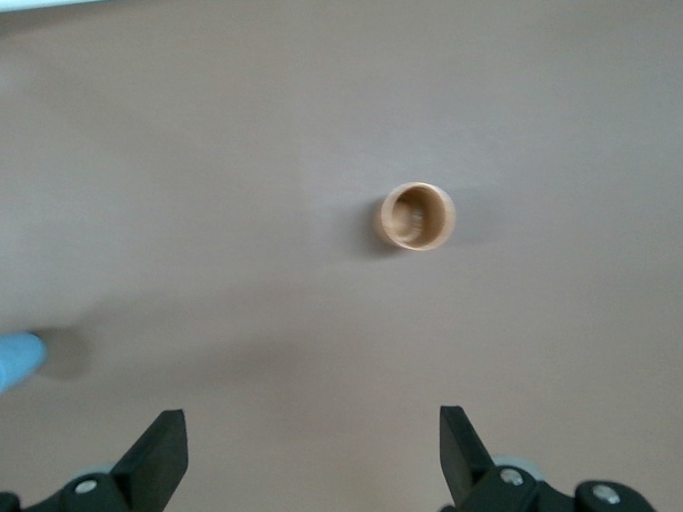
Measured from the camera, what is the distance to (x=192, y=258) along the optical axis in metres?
0.641

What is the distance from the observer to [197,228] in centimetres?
63.7

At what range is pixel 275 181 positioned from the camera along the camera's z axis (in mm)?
635

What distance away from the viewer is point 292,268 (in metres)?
0.646

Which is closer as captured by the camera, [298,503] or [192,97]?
[192,97]

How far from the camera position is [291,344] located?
2.147ft

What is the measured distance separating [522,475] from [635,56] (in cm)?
74.6

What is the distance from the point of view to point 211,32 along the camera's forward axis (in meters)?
0.615

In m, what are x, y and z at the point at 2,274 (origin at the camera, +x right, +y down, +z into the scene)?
(-0.504, 0.028, 0.635)

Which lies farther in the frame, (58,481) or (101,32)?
(58,481)

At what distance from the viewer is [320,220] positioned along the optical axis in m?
0.641

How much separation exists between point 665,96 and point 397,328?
53.2 centimetres

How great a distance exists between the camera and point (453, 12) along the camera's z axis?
0.621 metres

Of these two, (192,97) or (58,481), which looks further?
(58,481)

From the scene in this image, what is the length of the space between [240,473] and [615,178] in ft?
2.415

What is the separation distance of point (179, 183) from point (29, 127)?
0.750ft

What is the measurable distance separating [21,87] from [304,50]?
0.410 m

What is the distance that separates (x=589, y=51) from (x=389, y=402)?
1.989 ft

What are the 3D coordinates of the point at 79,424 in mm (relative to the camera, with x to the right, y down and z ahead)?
(-405, 261, 657)

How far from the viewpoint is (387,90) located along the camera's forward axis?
62.8 cm

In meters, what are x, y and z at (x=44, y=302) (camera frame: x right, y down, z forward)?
(-0.445, 0.070, 0.640)
